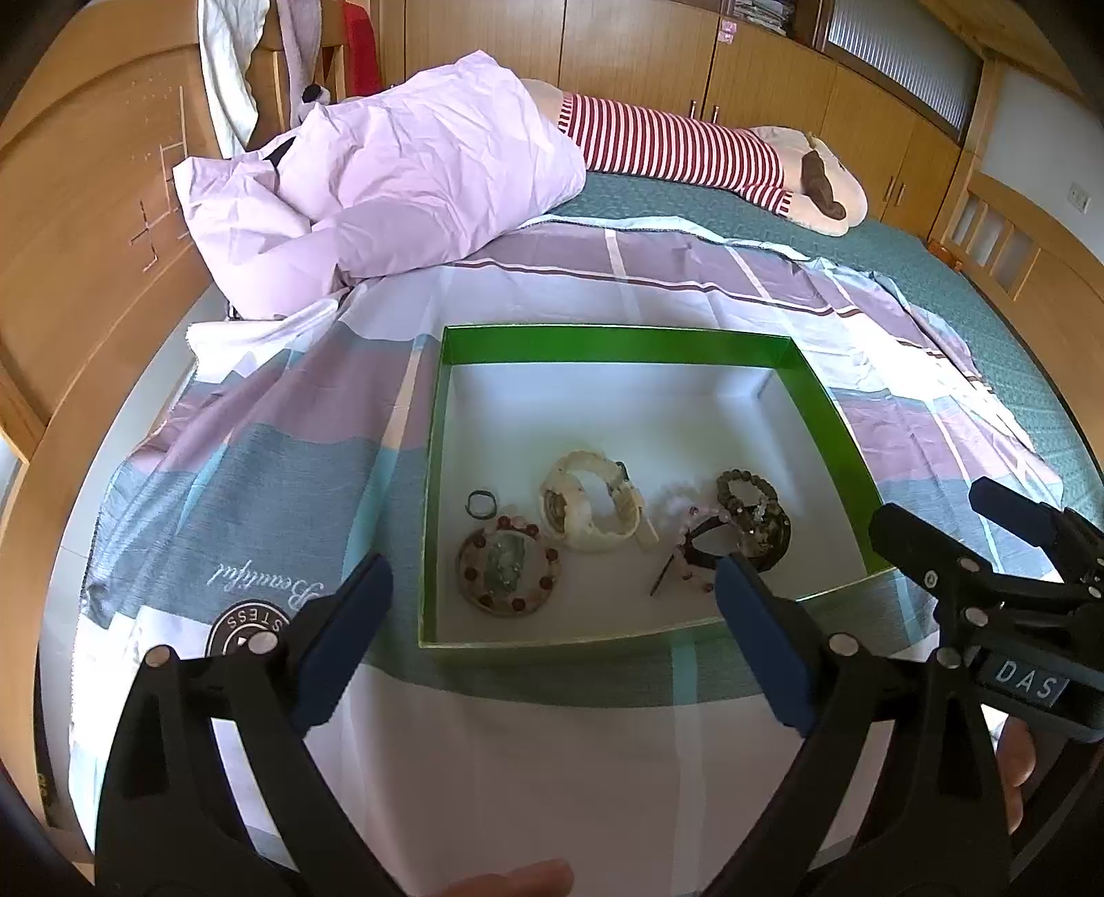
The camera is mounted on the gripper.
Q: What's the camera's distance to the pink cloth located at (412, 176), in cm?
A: The estimated depth of the pink cloth located at (412, 176) from the camera is 40.1 cm.
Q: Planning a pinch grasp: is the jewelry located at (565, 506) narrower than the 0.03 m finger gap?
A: no
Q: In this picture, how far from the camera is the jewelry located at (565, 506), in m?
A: The jewelry located at (565, 506) has a depth from the camera of 0.241 m.
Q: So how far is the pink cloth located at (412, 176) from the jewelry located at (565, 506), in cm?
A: The distance from the pink cloth located at (412, 176) to the jewelry located at (565, 506) is 41.2 cm.
